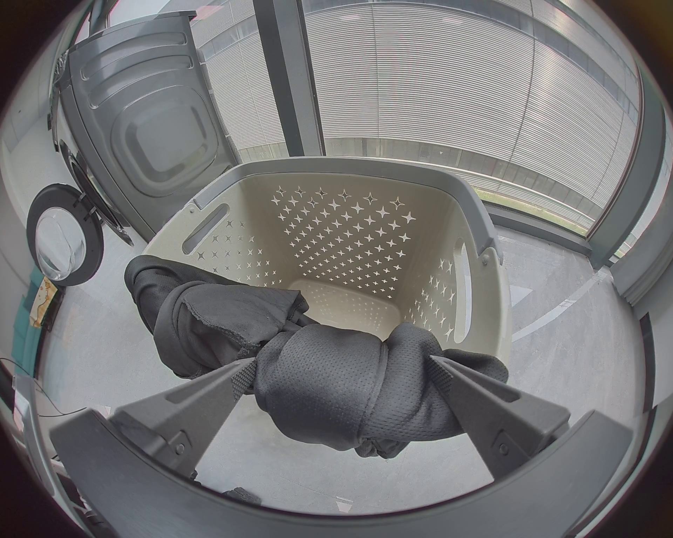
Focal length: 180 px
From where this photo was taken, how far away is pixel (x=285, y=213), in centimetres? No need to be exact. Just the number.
35

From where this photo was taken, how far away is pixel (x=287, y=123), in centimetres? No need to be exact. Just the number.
50

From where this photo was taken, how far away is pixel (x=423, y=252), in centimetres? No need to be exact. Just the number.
27

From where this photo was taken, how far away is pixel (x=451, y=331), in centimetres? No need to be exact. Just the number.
16

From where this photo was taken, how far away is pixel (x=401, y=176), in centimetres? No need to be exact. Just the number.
22

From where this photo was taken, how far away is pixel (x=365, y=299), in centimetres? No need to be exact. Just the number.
45

